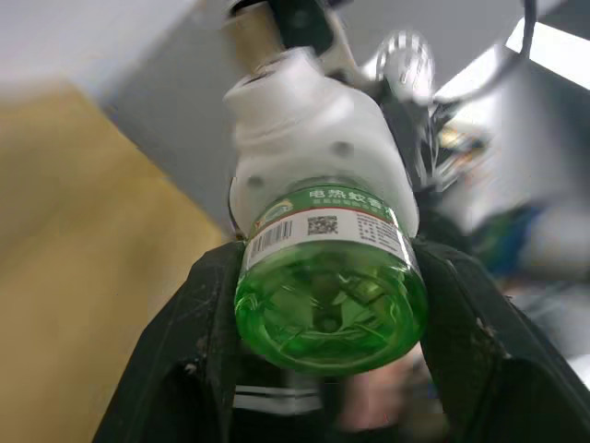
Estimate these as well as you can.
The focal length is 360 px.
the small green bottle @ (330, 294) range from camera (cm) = 7
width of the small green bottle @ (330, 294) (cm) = 4
